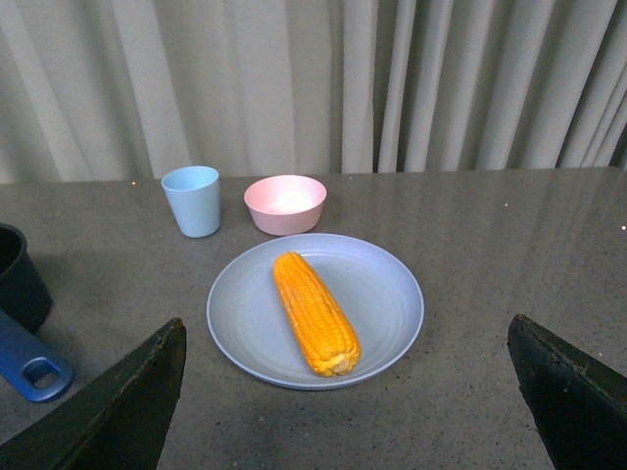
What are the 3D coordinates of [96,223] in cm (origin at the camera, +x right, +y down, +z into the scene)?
(-33.5, -2.4, 59.8)

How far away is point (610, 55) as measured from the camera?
0.62 meters

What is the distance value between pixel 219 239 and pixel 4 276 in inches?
9.94

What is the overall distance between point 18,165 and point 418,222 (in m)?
0.73

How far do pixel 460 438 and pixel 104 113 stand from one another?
70.4 centimetres

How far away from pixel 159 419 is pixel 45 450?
0.03 m

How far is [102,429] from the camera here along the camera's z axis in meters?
0.07

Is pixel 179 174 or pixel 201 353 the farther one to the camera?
pixel 179 174

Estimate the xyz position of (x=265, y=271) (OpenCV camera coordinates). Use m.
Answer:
(-0.059, 0.039, 0.472)

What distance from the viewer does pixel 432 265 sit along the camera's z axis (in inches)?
19.69

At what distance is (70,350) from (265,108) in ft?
1.51

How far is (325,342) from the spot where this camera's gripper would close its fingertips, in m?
0.25

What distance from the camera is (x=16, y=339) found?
0.28 m

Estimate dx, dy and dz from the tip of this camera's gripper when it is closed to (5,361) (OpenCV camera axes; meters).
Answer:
(-0.220, 0.062, 0.166)

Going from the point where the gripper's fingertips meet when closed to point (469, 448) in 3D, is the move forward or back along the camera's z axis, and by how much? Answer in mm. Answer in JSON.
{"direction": "forward", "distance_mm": 203}

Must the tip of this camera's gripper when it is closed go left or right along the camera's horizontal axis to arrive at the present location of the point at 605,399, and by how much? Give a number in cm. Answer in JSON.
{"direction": "right", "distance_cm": 4.5}

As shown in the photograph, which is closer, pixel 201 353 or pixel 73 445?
pixel 73 445

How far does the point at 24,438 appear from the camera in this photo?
0.201 ft

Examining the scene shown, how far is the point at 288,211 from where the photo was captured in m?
0.61

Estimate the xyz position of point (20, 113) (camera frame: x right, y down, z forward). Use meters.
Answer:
(-0.512, -0.221, 0.674)

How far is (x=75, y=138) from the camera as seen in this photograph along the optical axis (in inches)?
26.74

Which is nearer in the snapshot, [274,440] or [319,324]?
[274,440]

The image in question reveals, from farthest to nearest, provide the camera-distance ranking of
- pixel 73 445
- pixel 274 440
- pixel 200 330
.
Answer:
pixel 200 330
pixel 274 440
pixel 73 445

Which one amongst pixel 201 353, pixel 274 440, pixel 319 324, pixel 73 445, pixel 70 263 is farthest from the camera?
pixel 70 263

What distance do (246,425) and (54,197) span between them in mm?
576

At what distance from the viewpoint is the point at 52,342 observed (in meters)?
0.40

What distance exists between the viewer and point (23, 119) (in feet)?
2.23
